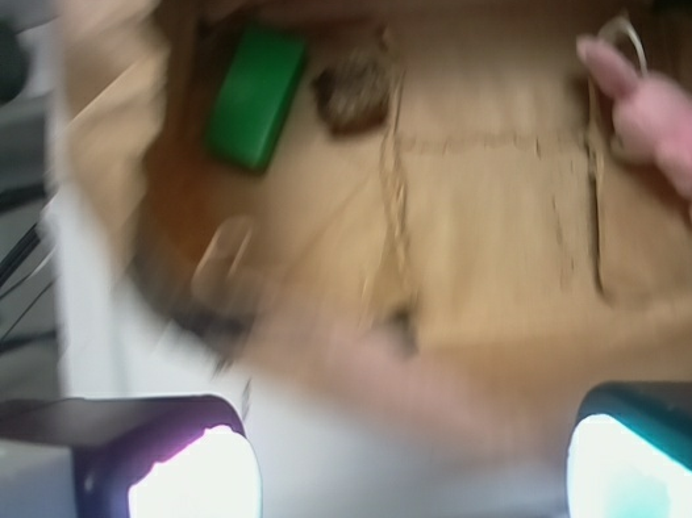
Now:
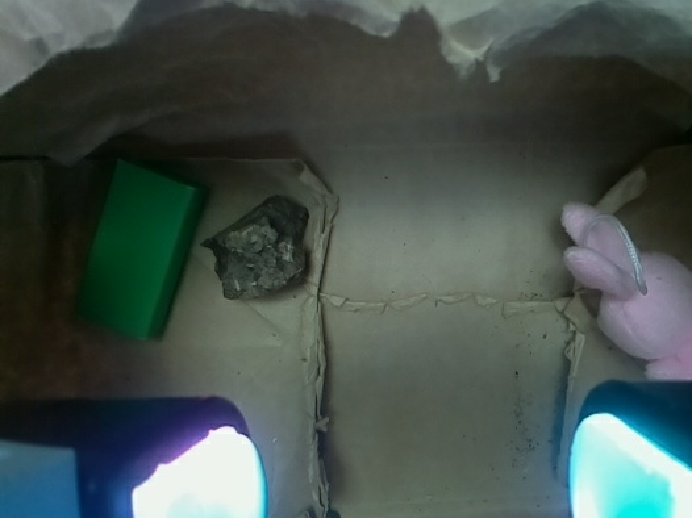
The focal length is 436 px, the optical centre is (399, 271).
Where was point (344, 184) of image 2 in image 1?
[408, 53]
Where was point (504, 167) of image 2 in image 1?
[527, 37]
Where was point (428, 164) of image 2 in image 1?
[470, 37]
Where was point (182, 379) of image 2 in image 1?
[285, 209]
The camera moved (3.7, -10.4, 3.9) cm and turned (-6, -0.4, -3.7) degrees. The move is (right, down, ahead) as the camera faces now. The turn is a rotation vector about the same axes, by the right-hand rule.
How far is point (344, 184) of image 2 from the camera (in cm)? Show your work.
Match in image 1: (408, 53)
Lens distortion: small
With the camera's turn undone = (408, 53) rotated by (6, 0.4, 3.7) degrees = (428, -6)
Shift in y = -6 - 184 = -190 px
Pixels from centre = -6 - 271 = -277 px
Depth = (focal length * move down - pixels from centre * move ahead) / shift = (436 * (-10.4) - (-277) * 3.9) / (-190) = (-4534.4 - (-1080.3)) / (-190) = -3454.1 / (-190) = 18.2 cm
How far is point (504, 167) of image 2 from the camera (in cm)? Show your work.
Match in image 1: (527, 37)
Lens distortion: too large to triangulate
Estimated depth: about 17.7 cm
